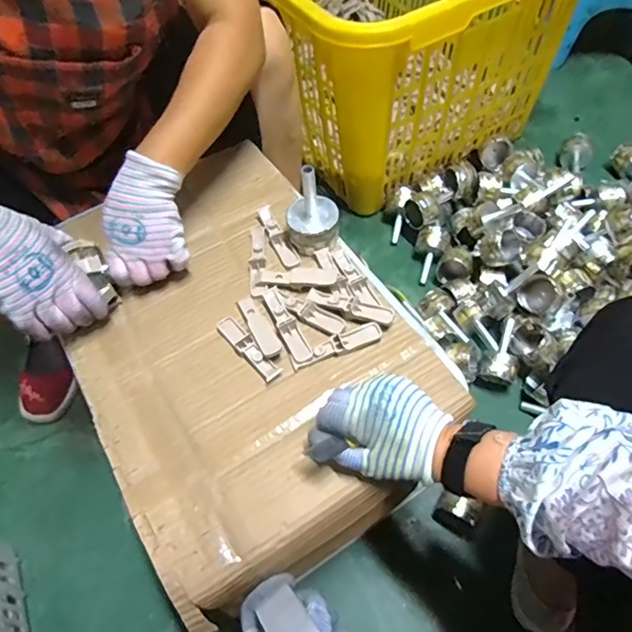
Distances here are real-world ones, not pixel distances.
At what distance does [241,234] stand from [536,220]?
0.556 metres

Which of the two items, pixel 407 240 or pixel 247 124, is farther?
pixel 407 240

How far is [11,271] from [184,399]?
200 mm

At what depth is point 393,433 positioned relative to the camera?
39.7 centimetres

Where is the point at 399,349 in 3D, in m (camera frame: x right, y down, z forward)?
(0.090, 0.038, 0.512)

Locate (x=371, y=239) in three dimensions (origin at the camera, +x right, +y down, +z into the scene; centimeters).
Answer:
(11.5, -15.5, 99.7)

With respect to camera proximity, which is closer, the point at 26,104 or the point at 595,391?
the point at 595,391

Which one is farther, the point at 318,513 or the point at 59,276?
the point at 59,276

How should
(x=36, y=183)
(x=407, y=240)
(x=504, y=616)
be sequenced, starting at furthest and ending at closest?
(x=407, y=240) > (x=36, y=183) > (x=504, y=616)

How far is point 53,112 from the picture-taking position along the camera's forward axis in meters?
0.605

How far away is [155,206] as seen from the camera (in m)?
0.539

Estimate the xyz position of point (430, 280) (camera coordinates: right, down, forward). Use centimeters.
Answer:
(21.9, -6.5, 90.7)

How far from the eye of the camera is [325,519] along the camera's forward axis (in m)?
0.426

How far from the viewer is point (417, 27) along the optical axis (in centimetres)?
70.7

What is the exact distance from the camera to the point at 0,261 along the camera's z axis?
0.461m

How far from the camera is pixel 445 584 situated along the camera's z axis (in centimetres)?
64.1

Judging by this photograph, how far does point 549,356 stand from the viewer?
2.439 ft

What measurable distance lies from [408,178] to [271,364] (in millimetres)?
633

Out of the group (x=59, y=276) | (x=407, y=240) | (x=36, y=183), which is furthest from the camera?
(x=407, y=240)

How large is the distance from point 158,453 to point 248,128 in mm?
474

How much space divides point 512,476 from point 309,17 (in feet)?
2.186

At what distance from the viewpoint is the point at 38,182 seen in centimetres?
69.9

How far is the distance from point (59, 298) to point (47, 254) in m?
0.047
